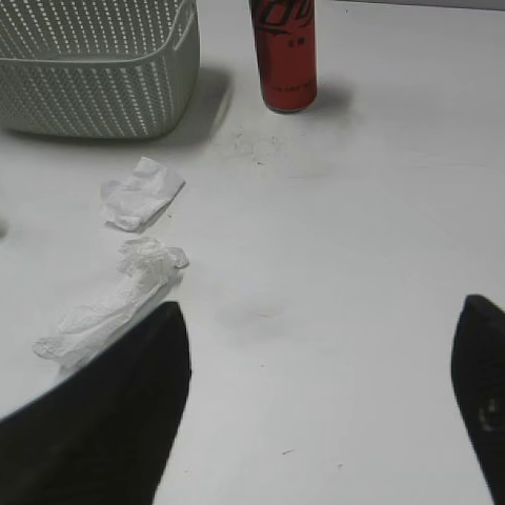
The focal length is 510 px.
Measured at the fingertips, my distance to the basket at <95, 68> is 369 millimetres.
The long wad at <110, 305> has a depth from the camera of 349 millimetres.
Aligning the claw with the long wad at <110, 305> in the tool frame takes 139 millimetres left and 115 millimetres down.
